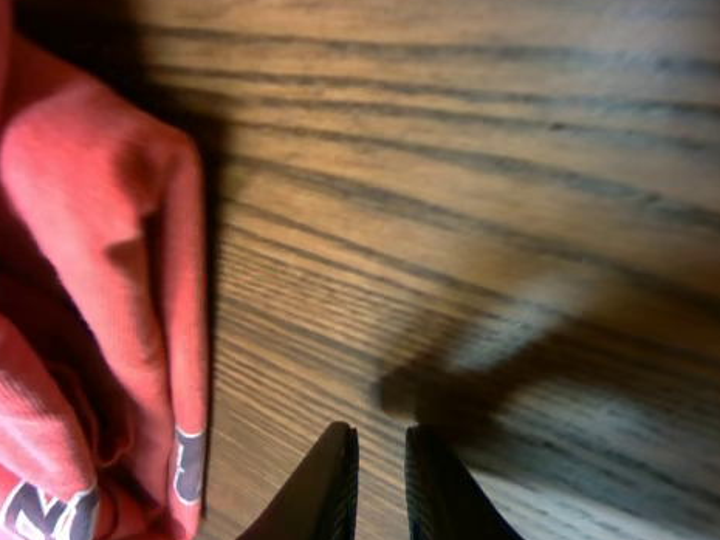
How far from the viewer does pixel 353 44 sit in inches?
2.77

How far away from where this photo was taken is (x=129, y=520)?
149mm

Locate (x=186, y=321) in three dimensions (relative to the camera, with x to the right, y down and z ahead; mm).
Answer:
(-39, 12, 115)

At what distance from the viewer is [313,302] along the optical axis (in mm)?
100

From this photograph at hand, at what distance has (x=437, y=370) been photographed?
0.291 feet

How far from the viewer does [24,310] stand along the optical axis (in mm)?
119

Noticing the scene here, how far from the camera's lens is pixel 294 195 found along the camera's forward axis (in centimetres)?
9.0

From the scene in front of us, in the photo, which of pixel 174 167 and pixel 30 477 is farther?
pixel 30 477

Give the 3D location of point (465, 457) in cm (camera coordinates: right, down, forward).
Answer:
(2.0, 3.5, 9.4)

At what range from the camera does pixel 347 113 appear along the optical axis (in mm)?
76

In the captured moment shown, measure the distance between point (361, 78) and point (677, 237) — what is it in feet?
0.152

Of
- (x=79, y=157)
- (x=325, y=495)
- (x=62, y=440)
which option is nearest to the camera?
(x=325, y=495)

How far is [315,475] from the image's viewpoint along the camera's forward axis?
0.070m

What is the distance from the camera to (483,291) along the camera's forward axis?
2.98 inches

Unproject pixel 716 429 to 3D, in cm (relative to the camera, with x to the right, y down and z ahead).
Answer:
(4.7, 2.1, 6.4)

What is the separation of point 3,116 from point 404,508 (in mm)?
113

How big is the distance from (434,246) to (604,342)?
0.028 m

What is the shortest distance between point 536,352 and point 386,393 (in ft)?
0.115

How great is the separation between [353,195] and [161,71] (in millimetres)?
47

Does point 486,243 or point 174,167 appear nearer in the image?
point 486,243

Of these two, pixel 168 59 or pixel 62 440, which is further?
pixel 62 440

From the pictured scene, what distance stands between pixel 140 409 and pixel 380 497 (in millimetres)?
63

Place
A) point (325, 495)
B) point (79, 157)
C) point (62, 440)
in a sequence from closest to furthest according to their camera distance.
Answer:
point (325, 495)
point (79, 157)
point (62, 440)
